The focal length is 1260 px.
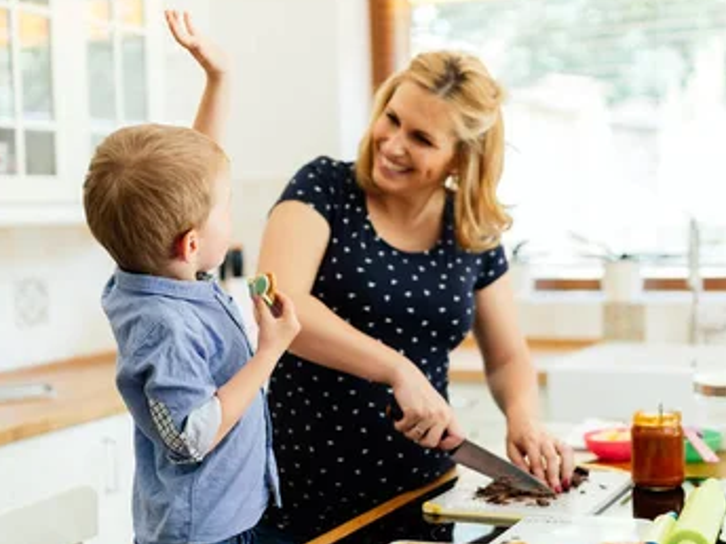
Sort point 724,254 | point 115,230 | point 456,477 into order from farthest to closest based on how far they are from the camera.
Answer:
point 724,254 > point 456,477 > point 115,230

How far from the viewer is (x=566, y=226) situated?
4069 millimetres

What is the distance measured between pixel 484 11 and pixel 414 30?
0.84ft

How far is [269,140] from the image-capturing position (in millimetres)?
4202

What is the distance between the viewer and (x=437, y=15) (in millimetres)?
4252

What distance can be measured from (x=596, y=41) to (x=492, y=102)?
6.83 ft

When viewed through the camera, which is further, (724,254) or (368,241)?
(724,254)

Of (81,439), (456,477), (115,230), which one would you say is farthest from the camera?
(81,439)

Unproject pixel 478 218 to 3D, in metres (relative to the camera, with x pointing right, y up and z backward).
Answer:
(0.19, 0.09, -2.07)

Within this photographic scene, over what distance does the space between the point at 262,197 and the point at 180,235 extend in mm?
2724

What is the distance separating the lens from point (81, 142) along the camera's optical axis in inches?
130

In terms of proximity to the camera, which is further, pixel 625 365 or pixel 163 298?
pixel 625 365

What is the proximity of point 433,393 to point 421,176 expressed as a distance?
1.22ft

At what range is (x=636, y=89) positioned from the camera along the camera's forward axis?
392 centimetres

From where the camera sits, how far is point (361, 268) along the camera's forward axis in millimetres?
1990

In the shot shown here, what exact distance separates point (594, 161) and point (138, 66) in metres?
1.46

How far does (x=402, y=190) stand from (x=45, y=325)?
195 centimetres

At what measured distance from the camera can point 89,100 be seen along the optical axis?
3341mm

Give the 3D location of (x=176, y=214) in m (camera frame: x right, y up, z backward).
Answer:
(-0.22, 0.07, -1.52)

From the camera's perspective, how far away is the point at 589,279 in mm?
4053

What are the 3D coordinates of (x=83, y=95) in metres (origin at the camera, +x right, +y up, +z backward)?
(-0.72, 0.46, -3.30)

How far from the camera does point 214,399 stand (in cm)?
150

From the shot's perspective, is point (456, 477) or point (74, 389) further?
point (74, 389)
